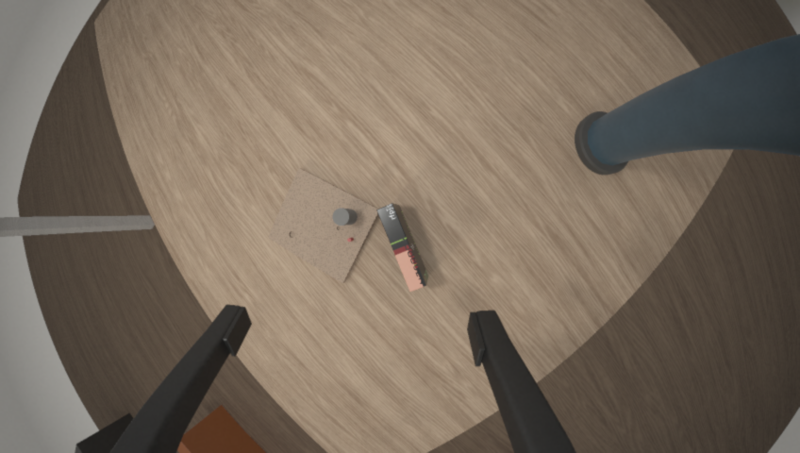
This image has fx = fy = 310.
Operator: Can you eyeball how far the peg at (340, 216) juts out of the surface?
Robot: ~4 centimeters
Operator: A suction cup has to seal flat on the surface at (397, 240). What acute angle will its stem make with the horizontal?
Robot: ~90°
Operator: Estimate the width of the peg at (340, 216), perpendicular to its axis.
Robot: ~2 centimeters
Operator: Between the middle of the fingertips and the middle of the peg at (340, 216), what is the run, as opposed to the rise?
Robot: ~10 centimeters
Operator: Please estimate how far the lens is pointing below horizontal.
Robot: ~82°
